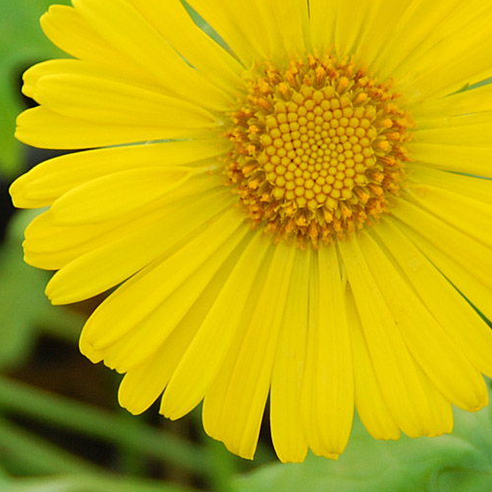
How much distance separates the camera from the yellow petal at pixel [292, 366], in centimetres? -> roughly 11.3 centimetres
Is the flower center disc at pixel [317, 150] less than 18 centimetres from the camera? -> yes
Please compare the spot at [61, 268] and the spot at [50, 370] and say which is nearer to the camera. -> the spot at [61, 268]
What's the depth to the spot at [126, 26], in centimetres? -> roughly 10.7 centimetres
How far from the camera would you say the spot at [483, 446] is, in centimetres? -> roughly 11.2 centimetres
